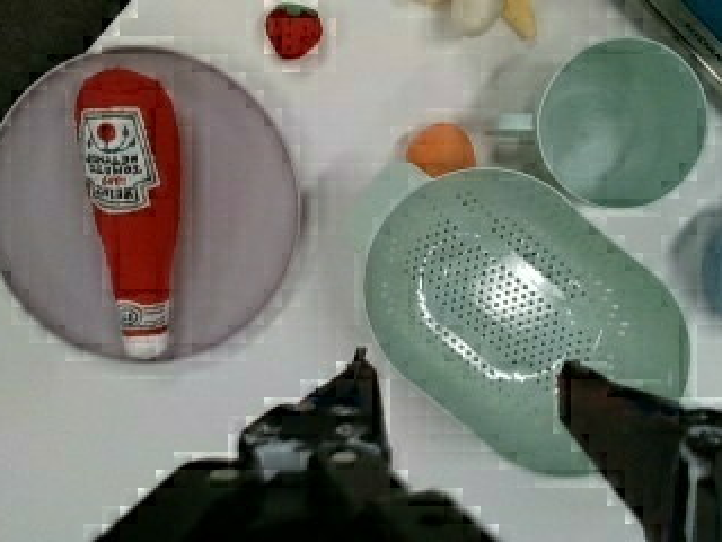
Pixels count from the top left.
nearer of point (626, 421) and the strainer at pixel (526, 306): point (626, 421)
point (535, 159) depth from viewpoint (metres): 0.566
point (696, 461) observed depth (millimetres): 123
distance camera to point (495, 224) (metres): 0.539
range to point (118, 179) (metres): 0.505
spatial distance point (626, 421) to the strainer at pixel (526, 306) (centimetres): 40.5
